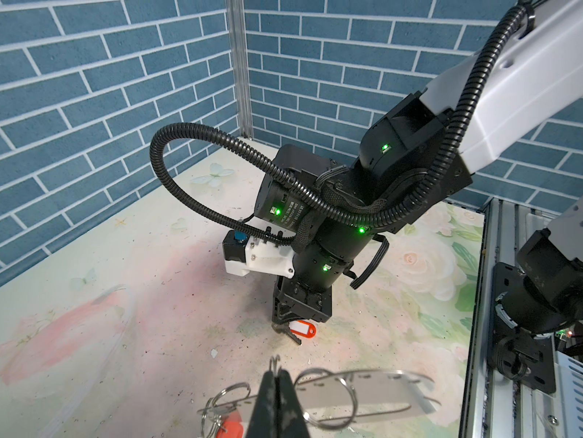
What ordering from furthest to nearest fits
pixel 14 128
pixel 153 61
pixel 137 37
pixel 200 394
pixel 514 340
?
1. pixel 153 61
2. pixel 137 37
3. pixel 14 128
4. pixel 514 340
5. pixel 200 394

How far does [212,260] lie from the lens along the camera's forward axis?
460 millimetres

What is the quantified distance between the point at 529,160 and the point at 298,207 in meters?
0.606

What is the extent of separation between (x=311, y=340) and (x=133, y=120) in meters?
0.576

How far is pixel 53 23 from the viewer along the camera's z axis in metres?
0.396

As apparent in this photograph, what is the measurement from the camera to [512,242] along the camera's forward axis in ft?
1.713

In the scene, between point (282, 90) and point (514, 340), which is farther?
point (282, 90)

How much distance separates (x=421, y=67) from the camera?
0.558 m

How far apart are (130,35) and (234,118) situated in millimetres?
364

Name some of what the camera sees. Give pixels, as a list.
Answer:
- keyring (352,394)
- keys (231,426)

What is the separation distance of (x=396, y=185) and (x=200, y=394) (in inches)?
12.93

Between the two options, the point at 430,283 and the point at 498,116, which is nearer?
the point at 498,116

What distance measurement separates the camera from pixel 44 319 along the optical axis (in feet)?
1.184

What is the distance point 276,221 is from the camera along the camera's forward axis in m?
0.210

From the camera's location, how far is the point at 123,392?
0.295 m

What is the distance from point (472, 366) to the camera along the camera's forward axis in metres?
0.348

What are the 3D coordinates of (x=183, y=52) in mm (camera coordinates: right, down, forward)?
(-265, -374, 610)

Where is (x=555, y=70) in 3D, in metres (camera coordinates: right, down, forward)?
(0.141, -0.074, 0.150)
